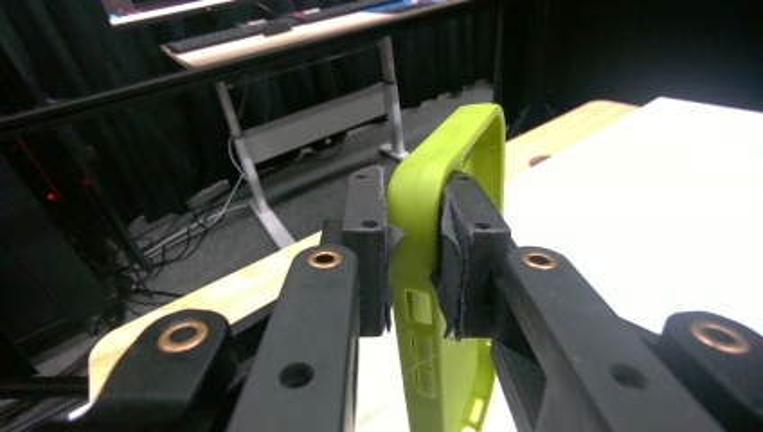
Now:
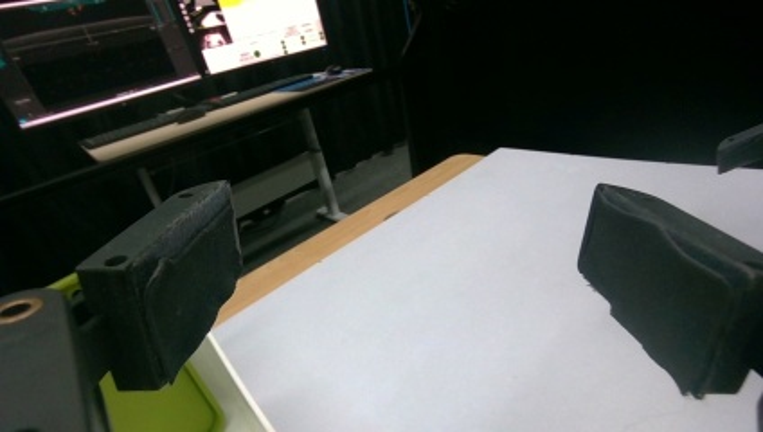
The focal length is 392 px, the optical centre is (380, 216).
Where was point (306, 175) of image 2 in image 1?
[377, 108]
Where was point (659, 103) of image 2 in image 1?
out of view
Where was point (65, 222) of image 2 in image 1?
[141, 127]
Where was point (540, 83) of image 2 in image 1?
[674, 31]
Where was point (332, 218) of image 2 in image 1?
[395, 156]
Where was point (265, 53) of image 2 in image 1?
out of view
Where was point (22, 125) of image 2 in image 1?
[112, 20]
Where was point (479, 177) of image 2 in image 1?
[643, 128]
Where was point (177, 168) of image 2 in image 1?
[249, 85]
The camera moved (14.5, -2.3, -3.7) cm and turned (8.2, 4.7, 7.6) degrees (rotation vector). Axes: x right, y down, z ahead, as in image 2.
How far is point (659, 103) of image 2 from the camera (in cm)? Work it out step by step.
Match in image 1: out of view, so can't triangulate
Depth: about 97.4 cm
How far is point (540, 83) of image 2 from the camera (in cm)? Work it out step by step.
Match in image 1: (674, 31)
Lens distortion: small
With the camera's turn undone = (674, 31) rotated by (-8.2, -4.7, -7.6) degrees = (592, 72)
Disparity in x = 592 - 540 = 52 px
Pixels from centre = 592 - 380 = 212 px
Depth = (focal length * move right - pixels from centre * move ahead) / disparity = (392 * 14.5 - 212 * (-3.7)) / 52 = (5684 - (-784.4)) / 52 = 6468.4 / 52 = 124.4 cm
